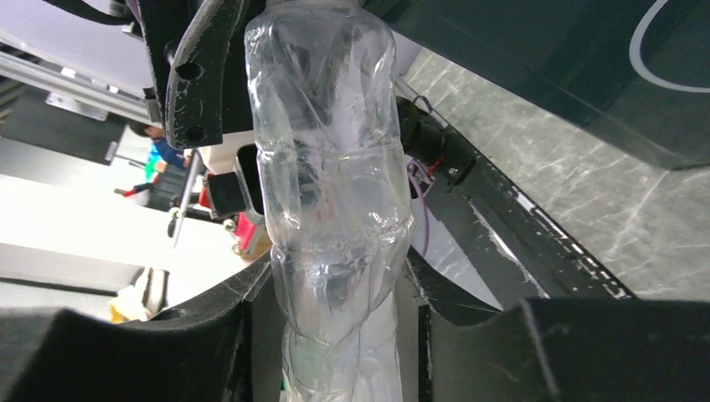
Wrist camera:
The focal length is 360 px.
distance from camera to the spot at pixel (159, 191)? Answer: 3.69 m
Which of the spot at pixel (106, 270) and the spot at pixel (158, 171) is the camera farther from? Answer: the spot at pixel (158, 171)
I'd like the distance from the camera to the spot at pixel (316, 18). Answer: 0.11 m
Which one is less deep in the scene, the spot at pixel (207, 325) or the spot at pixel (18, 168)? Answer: the spot at pixel (207, 325)
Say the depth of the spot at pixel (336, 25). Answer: 0.11 m
